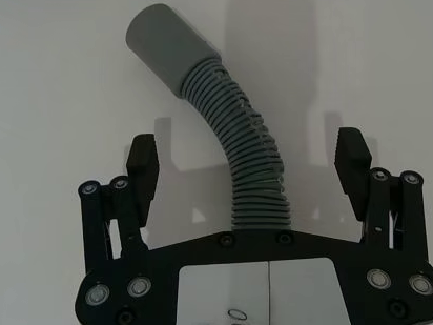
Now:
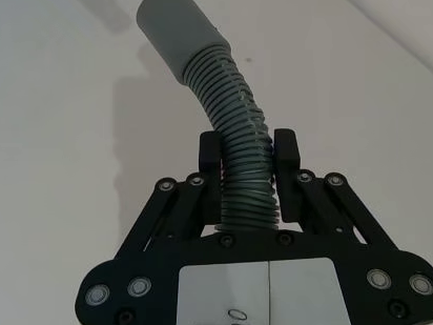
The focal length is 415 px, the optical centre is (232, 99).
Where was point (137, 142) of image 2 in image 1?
[260, 71]
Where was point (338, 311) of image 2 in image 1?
on the gripper
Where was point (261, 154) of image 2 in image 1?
moved
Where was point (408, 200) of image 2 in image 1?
out of view
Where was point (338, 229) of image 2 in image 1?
on the gripper
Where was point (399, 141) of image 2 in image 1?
out of view
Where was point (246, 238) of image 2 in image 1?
on the gripper
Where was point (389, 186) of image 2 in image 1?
out of view
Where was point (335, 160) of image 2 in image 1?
out of view
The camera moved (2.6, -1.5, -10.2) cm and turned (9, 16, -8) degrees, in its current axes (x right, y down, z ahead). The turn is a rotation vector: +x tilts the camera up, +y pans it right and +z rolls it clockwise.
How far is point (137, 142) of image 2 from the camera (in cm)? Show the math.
In image 1: (260, 71)
Lens distortion: small
Corrected for the turn = (260, 71) rotated by (-9, -16, 8) degrees = (142, 133)
Disparity in y = 133 - 142 = -9 px, too small to triangulate
Depth ≈ 28.9 cm
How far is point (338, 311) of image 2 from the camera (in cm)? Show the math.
In image 1: it moves with the camera, so can't triangulate
Depth ≈ 9.4 cm
